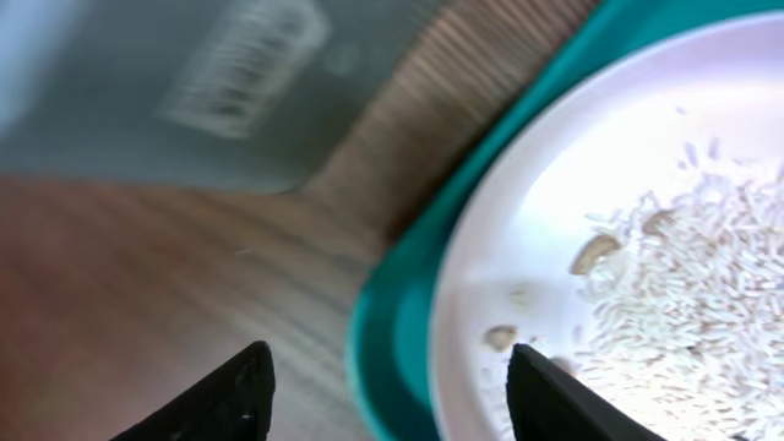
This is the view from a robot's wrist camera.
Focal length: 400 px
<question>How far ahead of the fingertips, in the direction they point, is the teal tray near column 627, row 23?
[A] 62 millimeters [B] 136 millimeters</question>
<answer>[A]</answer>
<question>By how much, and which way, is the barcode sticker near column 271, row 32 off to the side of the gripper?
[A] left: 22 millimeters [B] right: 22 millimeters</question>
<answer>[A]</answer>
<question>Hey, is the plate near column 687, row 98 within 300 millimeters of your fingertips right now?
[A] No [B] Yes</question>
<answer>[B]</answer>
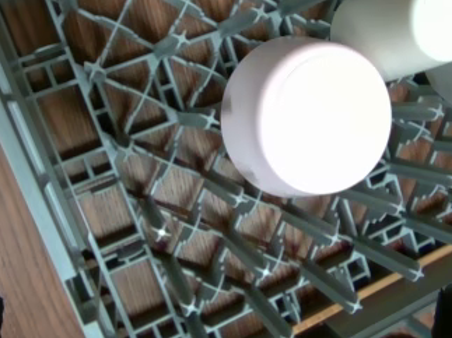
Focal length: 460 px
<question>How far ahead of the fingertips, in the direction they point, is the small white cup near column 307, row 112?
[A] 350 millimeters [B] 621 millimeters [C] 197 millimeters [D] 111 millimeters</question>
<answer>[C]</answer>
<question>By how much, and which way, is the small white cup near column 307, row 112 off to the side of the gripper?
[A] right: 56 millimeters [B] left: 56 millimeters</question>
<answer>[A]</answer>
